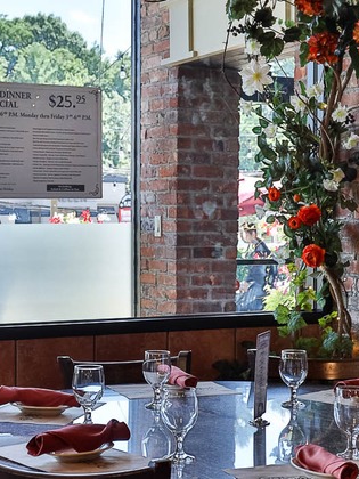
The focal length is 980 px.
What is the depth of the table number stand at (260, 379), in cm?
259.6
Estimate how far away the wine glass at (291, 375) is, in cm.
268.9
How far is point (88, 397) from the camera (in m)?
2.393
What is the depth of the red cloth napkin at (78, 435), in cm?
204.7
